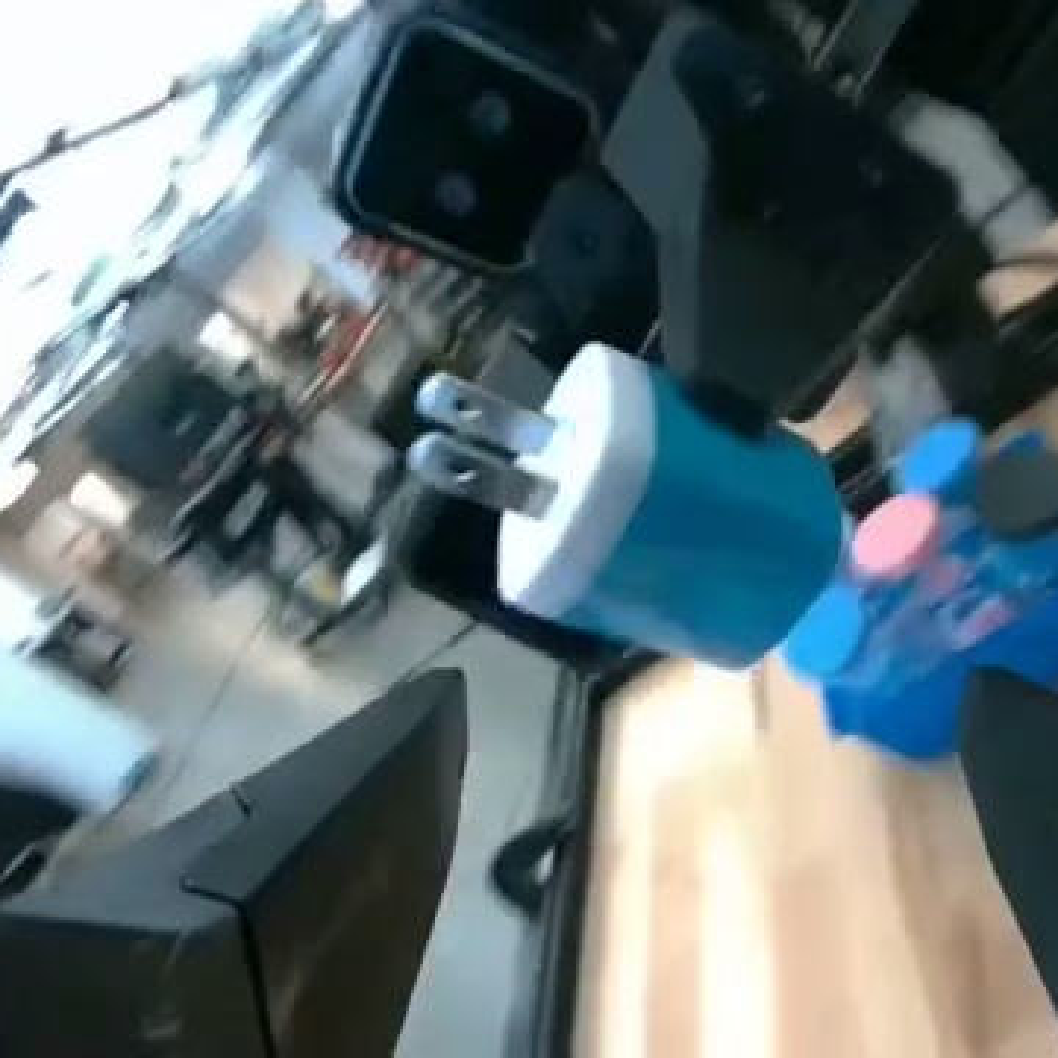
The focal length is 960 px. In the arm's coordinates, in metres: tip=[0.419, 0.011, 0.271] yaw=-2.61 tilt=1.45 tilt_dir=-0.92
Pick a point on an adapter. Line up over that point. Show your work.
Adapter: at (668, 536)
Spot straight below the gripper: (719, 703)
Offset right in the image ≈ 0.009 m, after correcting for the viewing angle (in raw pixels, the point is left of the landing spot)
Offset up in the image ≈ 0.004 m
Image right, in the arm's axes = (cos(yaw), sin(yaw)) = (cos(-2.61), sin(-2.61)) = (-0.862, -0.507)
Image up, in the arm's axes = (-sin(yaw), cos(yaw)) = (0.507, -0.862)
Move = offset right × image right + offset up × image up = 0.009 × (-0.862, -0.507) + 0.004 × (0.507, -0.862) = (-0.006, -0.008) m
Goal = tip + move = (0.419, 0.011) + (-0.006, -0.008) = (0.413, 0.003) m
Length of the move = √((-0.006)² + (-0.008)²) = 0.010 m
Lined up already (within 0.02 m)? 0.010 < 0.02, so yes
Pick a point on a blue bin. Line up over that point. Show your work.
Blue bin: at (974, 624)
Spot straight below the gripper: (719, 703)
Offset right in the image ≈ -0.017 m, after correcting for the viewing angle (in raw pixels, the point is right of the landing spot)
Offset up in the image ≈ 0.254 m
Image right, in the arm's axes = (cos(yaw), sin(yaw)) = (cos(-2.61), sin(-2.61)) = (-0.862, -0.507)
Image up, in the arm's axes = (-sin(yaw), cos(yaw)) = (0.507, -0.862)
Move = offset right × image right + offset up × image up = -0.017 × (-0.862, -0.507) + 0.254 × (0.507, -0.862) = (0.143, -0.210) m
Goal = tip + move = (0.419, 0.011) + (0.143, -0.210) = (0.562, -0.199) m
Length of the move = √(0.143² + (-0.210)²) = 0.254 m
Lined up already (within 0.02 m)? 0.254 ≥ 0.02, so no
